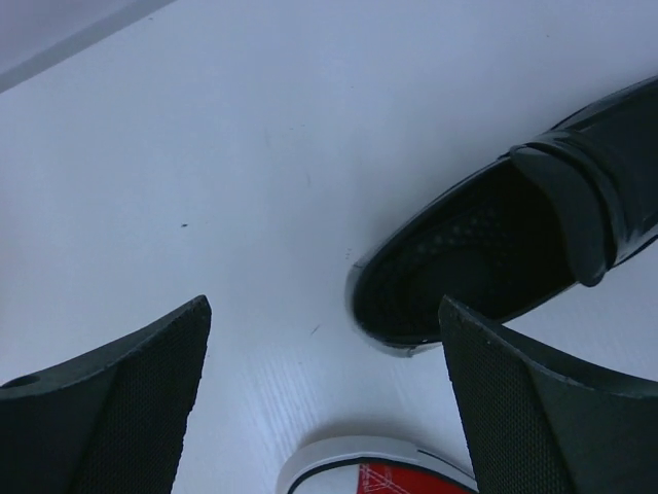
<question>If the screen darkens row by row starting at the top, which of the black loafer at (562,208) or the sneaker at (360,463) goes dark first?</question>
<answer>the black loafer</answer>
<question>Does moving the black loafer a short way to the left in the image take it farther from the sneaker?</question>
<answer>no</answer>
<question>For someone facing the camera, would it be right to tell them the black loafer is on their right compared to the sneaker?</question>
<answer>no</answer>
<question>If pixel rows were numbered from the bottom of the photo upward, which of the black loafer or the sneaker would sit on a higher-numbered row?</question>
<answer>the black loafer</answer>
